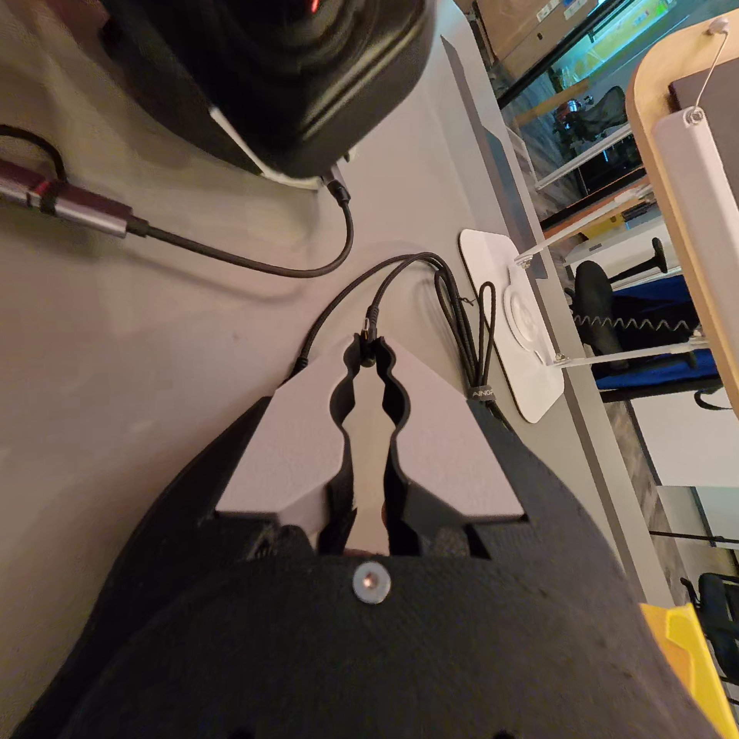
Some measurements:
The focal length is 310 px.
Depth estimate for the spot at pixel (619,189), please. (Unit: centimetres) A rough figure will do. 151
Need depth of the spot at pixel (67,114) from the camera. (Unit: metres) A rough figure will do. 0.13
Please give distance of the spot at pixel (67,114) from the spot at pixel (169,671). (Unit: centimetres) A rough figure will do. 19
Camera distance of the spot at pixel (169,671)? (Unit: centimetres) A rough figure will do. 4
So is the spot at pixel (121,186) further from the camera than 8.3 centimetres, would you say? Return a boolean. True
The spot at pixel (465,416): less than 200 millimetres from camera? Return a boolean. True
